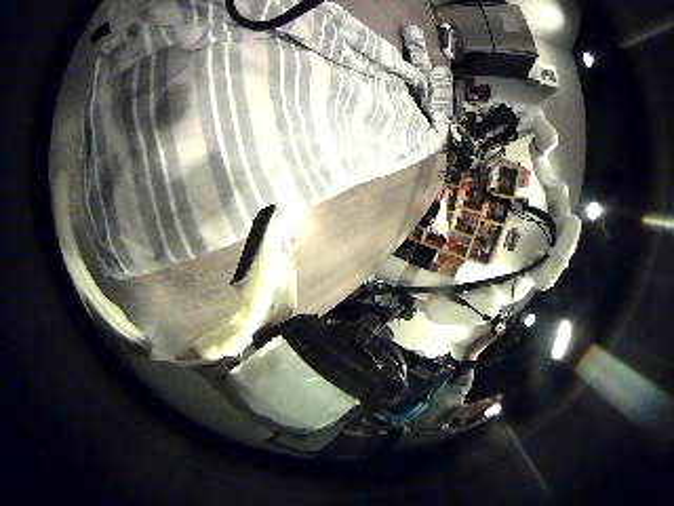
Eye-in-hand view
the spot at x=458, y=211-the spot at x=217, y=102 closer to camera: The spot at x=217, y=102.
the spot at x=213, y=180 camera range: 8.9 cm.
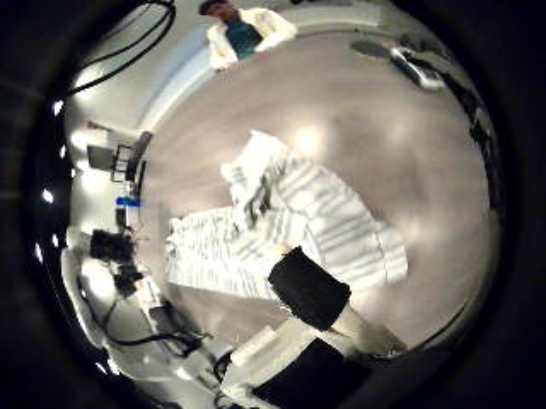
the spot at x=253, y=259-the spot at x=200, y=300 closer to camera: The spot at x=253, y=259.
the spot at x=371, y=280 camera range: 13.9 cm.
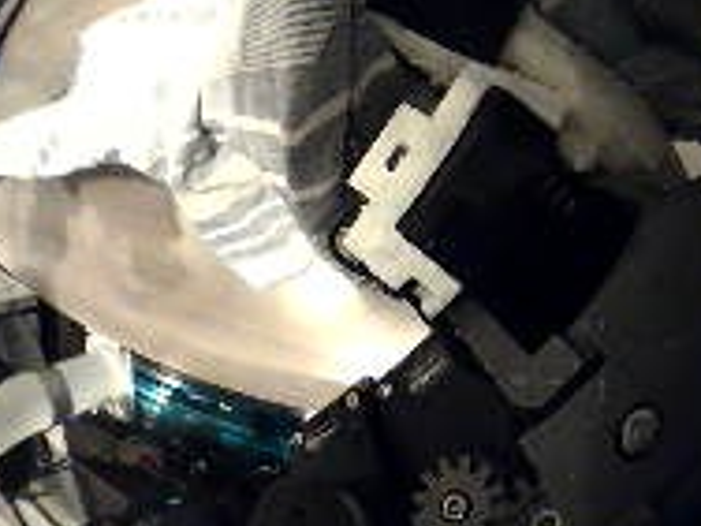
the spot at x=136, y=54-the spot at x=46, y=292 closer to camera: The spot at x=136, y=54.
the spot at x=65, y=371 camera range: 28.6 cm.
